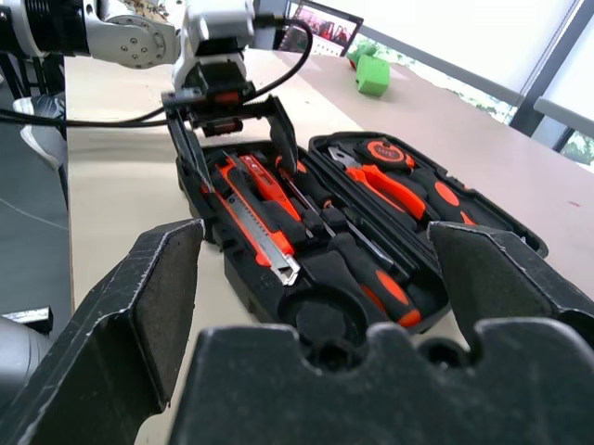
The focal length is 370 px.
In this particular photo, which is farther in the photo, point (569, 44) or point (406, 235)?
point (569, 44)

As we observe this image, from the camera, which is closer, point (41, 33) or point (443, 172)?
point (41, 33)

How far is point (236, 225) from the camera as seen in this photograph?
281 mm

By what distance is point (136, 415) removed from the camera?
0.209 ft

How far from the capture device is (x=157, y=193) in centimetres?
32.6

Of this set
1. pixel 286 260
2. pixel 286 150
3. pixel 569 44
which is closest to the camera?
pixel 286 260

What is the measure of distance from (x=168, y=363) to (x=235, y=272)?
174 millimetres

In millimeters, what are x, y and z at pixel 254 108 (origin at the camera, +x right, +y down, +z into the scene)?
(-35, -102, 332)

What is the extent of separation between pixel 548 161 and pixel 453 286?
72.9 cm

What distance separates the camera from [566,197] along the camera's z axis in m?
0.52

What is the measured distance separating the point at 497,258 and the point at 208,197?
0.26 m

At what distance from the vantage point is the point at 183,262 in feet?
0.27

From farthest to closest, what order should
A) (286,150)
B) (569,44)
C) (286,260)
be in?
(569,44)
(286,150)
(286,260)

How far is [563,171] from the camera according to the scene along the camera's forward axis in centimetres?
62.1

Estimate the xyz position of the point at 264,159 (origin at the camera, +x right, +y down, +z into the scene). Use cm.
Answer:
(-2.8, -6.0, 35.9)

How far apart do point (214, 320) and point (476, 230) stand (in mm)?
190

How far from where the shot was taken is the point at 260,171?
33.9 centimetres

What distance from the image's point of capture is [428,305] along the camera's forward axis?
0.866ft

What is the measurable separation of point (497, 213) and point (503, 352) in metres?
0.36

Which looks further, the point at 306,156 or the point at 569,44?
the point at 569,44

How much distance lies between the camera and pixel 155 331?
2.55 inches

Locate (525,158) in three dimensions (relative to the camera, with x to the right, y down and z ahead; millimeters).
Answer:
(412, -111, 642)

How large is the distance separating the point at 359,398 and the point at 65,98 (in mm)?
512
